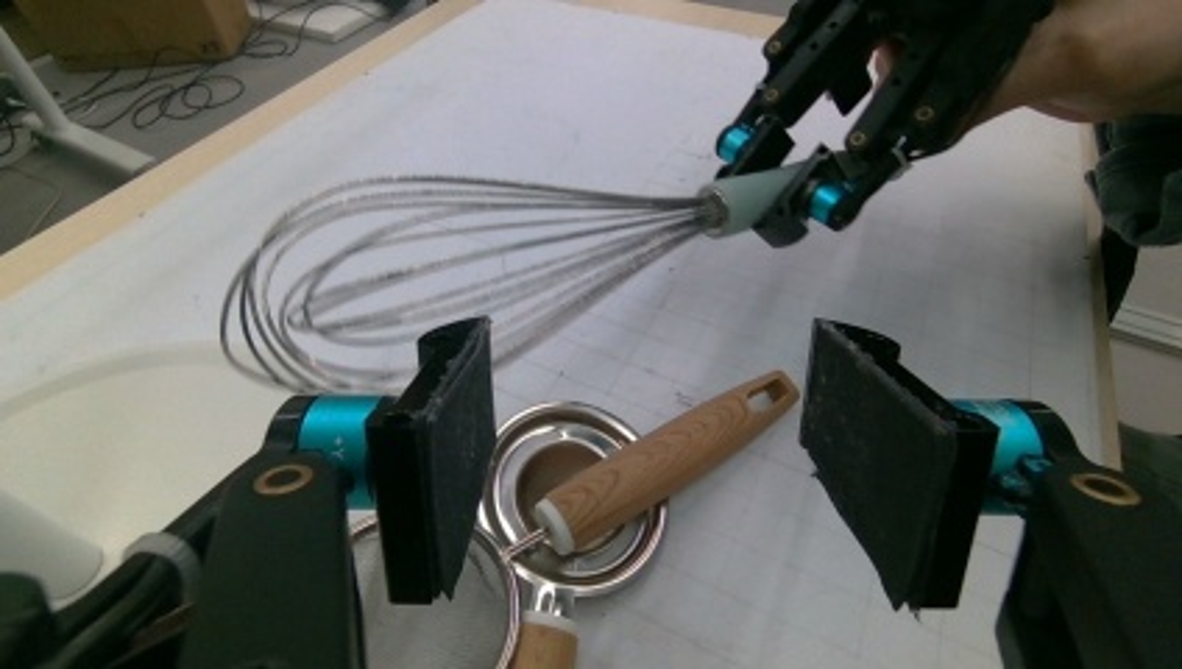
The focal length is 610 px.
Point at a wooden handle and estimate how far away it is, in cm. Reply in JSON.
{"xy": [547, 639], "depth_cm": 18.1}
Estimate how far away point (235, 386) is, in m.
0.258
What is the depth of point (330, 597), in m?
0.051
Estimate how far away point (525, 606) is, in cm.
19.0
